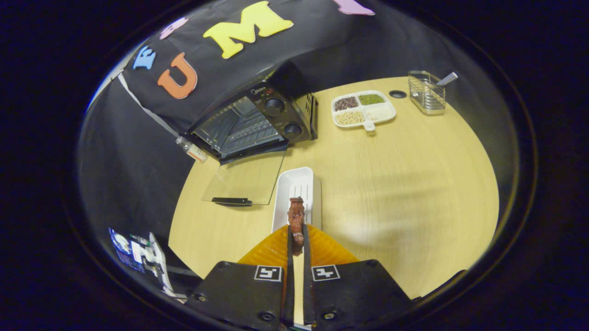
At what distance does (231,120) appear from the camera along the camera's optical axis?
1.669 feet

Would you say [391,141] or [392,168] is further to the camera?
[391,141]

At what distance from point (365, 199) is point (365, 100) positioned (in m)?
0.315

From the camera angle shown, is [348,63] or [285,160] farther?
[348,63]

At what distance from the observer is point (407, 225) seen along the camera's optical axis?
6.49 inches

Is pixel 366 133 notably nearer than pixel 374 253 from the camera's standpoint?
No

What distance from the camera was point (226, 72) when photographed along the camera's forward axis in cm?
47.4

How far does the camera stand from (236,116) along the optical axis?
0.529 meters

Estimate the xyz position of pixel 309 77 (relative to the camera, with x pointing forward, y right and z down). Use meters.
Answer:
(0.505, 0.044, -0.430)

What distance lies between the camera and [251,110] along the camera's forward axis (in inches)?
19.98

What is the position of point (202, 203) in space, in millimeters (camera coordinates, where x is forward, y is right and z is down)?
(423, -335, 146)

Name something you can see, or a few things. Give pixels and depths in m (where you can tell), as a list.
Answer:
- black toaster oven [257,122]: 0.460 m
- white rectangular tray [288,191]: 0.278 m
- small bottle [193,151]: 0.568 m
- round wooden table [390,184]: 0.220 m
- wire basket [427,91]

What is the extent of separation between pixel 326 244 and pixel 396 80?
2.083 feet

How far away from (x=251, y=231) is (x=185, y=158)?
33.57 inches

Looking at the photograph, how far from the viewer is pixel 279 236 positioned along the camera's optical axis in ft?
0.384

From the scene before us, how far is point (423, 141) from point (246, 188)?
442mm

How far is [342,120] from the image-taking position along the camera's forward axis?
343 mm

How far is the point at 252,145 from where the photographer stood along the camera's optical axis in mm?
411
